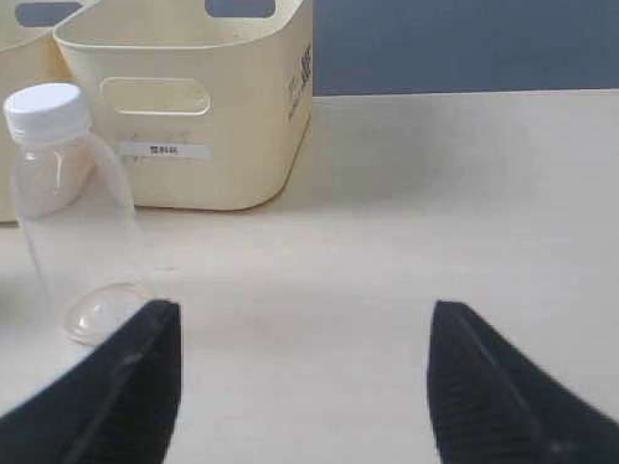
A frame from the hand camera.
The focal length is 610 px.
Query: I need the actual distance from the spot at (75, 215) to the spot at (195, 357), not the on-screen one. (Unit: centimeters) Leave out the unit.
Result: 10.8
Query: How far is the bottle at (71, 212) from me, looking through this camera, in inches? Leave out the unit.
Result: 13.0
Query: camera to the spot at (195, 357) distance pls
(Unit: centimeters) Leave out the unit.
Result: 36.9
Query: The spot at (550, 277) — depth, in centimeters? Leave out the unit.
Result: 40.7
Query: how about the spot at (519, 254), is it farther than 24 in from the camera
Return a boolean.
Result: False
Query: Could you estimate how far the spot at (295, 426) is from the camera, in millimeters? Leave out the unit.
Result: 327
